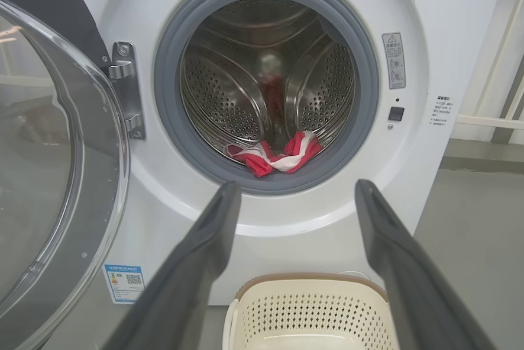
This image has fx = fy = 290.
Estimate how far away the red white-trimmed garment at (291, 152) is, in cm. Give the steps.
Physical span ≈ 15.5 cm
Endpoints: (243, 162), (321, 147)
Span in the image = sqrt((321 - 243)^2 + (162 - 147)^2) = 79 px
Depth = focal length * physical span / span in the image = 290 * 15.5 / 79 = 56.9 cm
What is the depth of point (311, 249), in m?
0.563
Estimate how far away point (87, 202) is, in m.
0.322
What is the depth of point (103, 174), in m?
0.309
